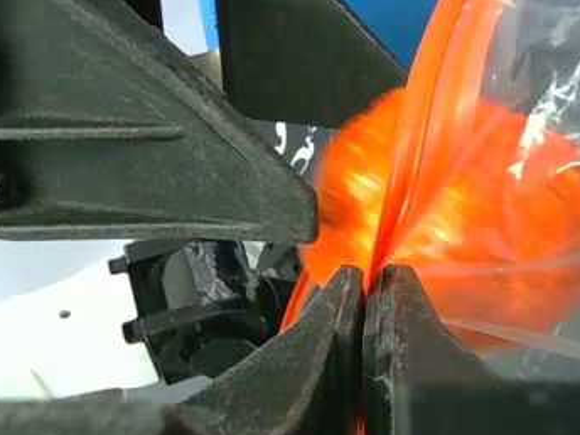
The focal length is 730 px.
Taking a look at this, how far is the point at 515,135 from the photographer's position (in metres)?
0.163

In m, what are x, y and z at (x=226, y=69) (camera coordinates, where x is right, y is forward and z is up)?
(-0.020, 0.254, 0.050)

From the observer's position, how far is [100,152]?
0.556 feet

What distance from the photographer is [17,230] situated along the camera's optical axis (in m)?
0.171

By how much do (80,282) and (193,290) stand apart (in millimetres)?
65

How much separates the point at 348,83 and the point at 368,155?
0.202ft

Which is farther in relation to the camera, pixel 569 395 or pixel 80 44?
pixel 80 44

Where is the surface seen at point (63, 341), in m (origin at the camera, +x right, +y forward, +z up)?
(-0.120, 0.421, -0.066)

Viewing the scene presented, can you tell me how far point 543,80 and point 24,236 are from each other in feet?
0.401

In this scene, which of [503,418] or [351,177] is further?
[351,177]

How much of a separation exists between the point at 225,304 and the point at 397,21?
18.3 centimetres

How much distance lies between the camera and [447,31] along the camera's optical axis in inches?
6.04

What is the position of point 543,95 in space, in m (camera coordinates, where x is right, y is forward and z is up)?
(0.060, 0.165, 0.029)

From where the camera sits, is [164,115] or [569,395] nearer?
[569,395]

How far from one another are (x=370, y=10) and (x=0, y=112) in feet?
0.791

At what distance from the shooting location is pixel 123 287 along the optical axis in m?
0.435

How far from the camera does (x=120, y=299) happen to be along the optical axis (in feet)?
1.414

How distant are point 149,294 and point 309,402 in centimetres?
36.0

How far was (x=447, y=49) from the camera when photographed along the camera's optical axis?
0.501 feet

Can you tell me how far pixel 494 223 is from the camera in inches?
6.33

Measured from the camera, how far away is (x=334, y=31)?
231mm
